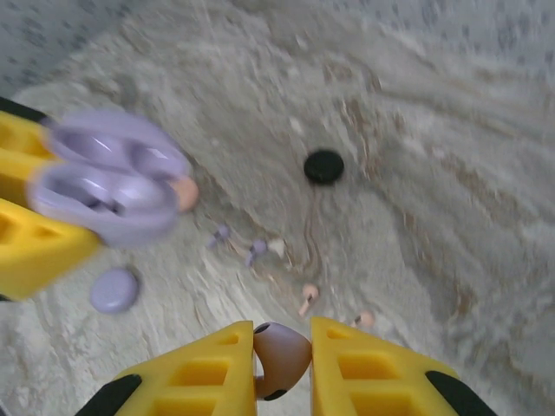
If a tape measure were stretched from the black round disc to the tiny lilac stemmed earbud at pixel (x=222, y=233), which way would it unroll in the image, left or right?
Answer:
left
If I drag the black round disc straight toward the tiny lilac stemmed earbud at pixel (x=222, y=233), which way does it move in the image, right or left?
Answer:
left
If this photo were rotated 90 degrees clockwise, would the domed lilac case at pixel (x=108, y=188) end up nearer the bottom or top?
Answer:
top
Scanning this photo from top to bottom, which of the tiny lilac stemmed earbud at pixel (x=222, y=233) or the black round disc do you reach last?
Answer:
the tiny lilac stemmed earbud
